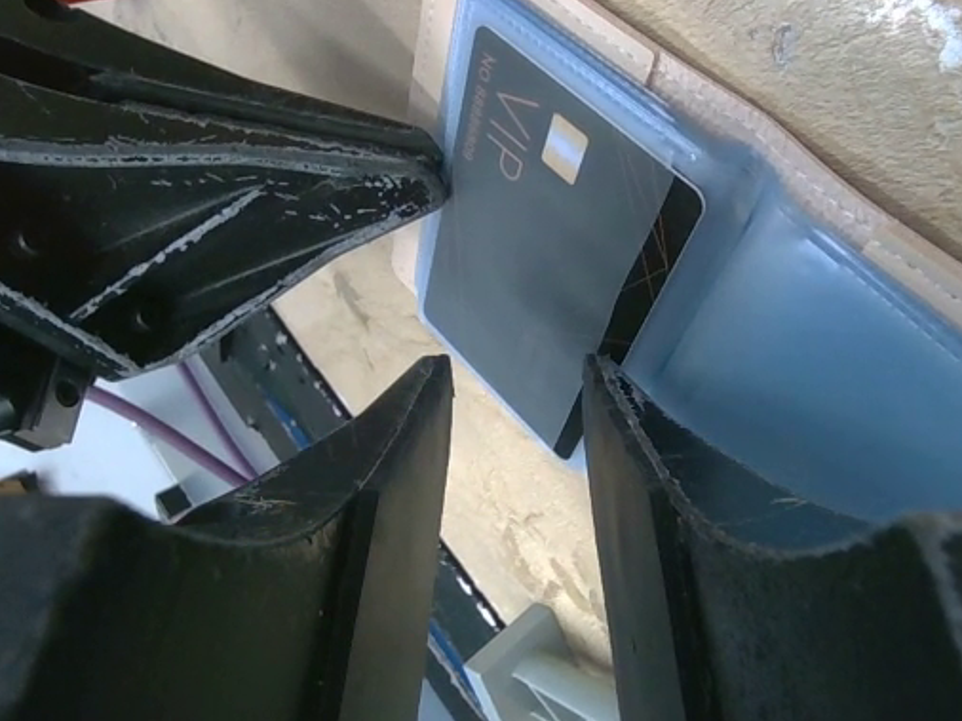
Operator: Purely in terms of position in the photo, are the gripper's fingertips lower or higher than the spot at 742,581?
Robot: Higher.
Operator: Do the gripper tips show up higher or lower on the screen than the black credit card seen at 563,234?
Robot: Lower.
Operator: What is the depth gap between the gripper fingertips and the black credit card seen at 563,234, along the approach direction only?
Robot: About 0.7 inches.
